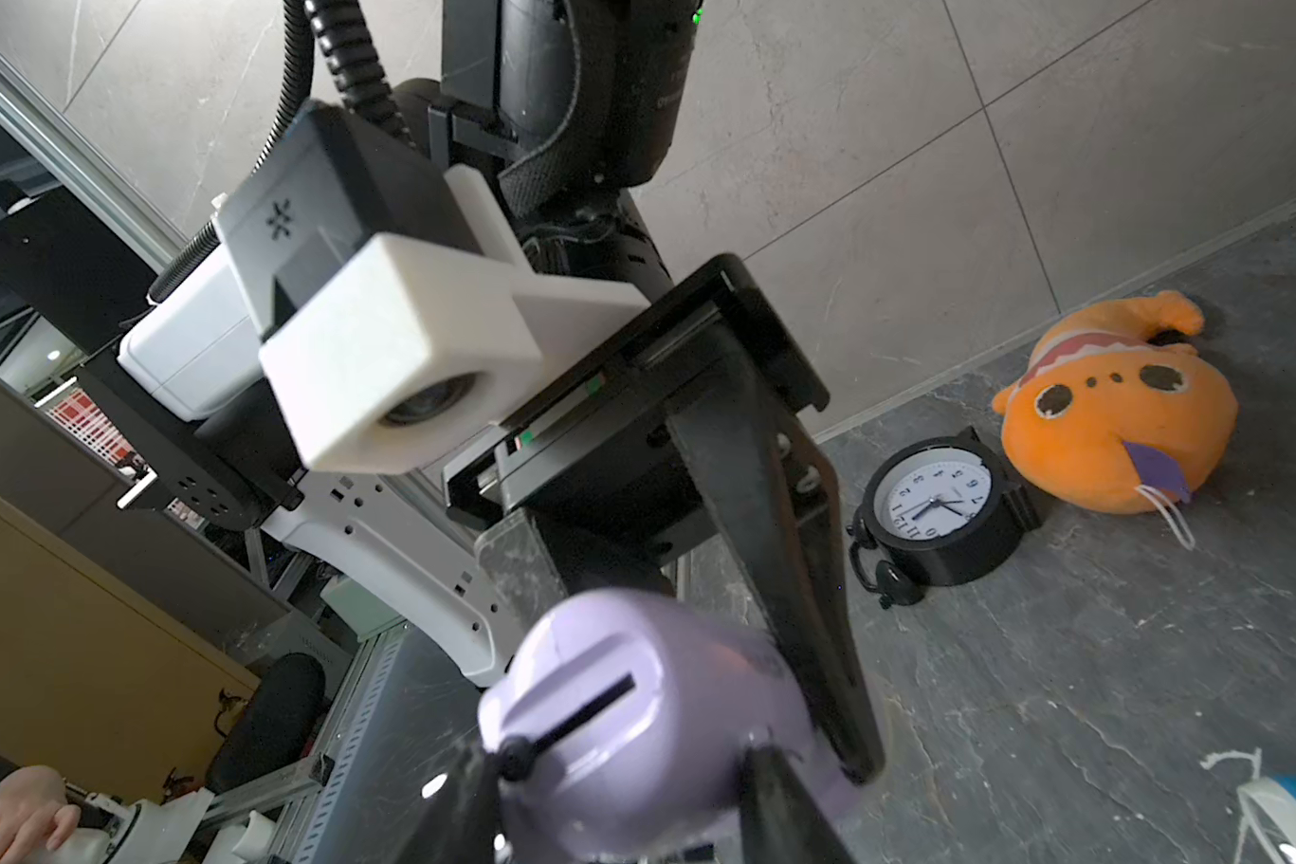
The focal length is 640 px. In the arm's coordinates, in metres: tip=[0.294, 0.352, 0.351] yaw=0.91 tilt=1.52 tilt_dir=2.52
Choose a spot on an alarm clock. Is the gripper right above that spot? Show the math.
Alarm clock: at (948, 512)
Where the gripper would land: (631, 772)
Error right in the picture ≈ 0.080 m
Error up in the picture ≈ 0.312 m
Picture right, in the arm's axes = (cos(yaw), sin(yaw)) = (cos(0.91), sin(0.91)) = (0.614, 0.790)
Picture up, in the arm's axes = (-sin(yaw), cos(yaw)) = (-0.790, 0.614)
Move = error right × picture right + error up × picture up = 0.080 × (0.614, 0.790) + 0.312 × (-0.790, 0.614) = (-0.197, 0.255) m
Target = tip + move = (0.294, 0.352) + (-0.197, 0.255) = (0.097, 0.607) m
Length of the move = √((-0.197)² + 0.255²) = 0.322 m
Lined up (within 0.02 m)? 0.322 ≥ 0.02, so no
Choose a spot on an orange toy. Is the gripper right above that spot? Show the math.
Orange toy: at (1119, 413)
Where the gripper would land: (631, 772)
Error right in the picture ≈ 0.184 m
Error up in the picture ≈ 0.267 m
Picture right, in the arm's axes = (cos(yaw), sin(yaw)) = (cos(0.91), sin(0.91)) = (0.614, 0.790)
Picture up, in the arm's axes = (-sin(yaw), cos(yaw)) = (-0.790, 0.614)
Move = error right × picture right + error up × picture up = 0.184 × (0.614, 0.790) + 0.267 × (-0.790, 0.614) = (-0.098, 0.309) m
Target = tip + move = (0.294, 0.352) + (-0.098, 0.309) = (0.196, 0.661) m
Length of the move = √((-0.098)² + 0.309²) = 0.324 m
Lined up (within 0.02 m)? 0.324 ≥ 0.02, so no
